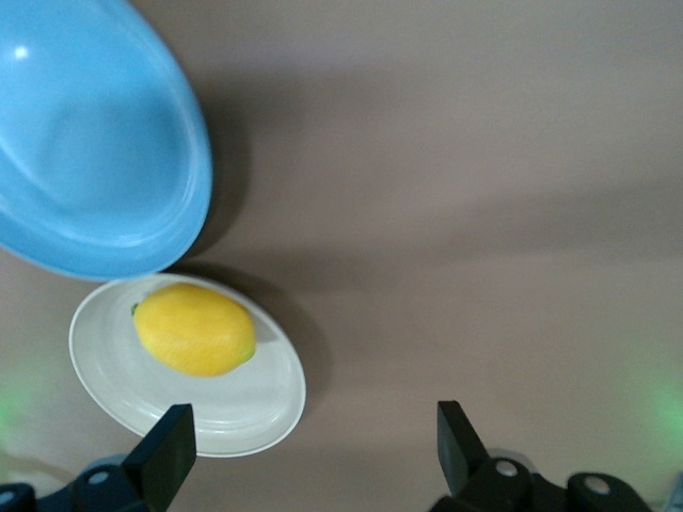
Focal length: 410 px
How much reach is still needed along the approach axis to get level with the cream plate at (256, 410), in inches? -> 8.3 in
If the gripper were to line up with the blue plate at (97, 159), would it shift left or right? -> left
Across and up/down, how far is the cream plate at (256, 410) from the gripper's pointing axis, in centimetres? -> 6.9 cm to the left and 10.7 cm down
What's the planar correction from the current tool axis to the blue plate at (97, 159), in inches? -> 5.9 in to the left and 4.4 in up
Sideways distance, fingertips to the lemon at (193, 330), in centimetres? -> 9.1 cm to the left
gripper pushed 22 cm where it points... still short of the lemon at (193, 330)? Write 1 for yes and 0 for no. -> 0
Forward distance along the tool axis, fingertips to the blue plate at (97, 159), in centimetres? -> 12.0 cm
